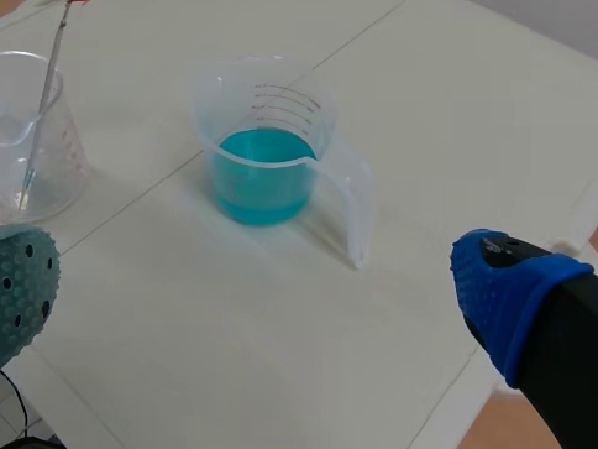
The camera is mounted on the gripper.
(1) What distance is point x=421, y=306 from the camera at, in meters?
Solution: 0.333 meters
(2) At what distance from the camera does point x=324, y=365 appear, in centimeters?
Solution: 30.7 centimeters
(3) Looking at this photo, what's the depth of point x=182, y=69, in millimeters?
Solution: 451 millimeters
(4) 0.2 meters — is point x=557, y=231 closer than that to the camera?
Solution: Nope
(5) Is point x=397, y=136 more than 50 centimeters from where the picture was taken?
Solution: Nope
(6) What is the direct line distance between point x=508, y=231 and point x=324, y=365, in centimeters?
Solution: 17.9 centimeters
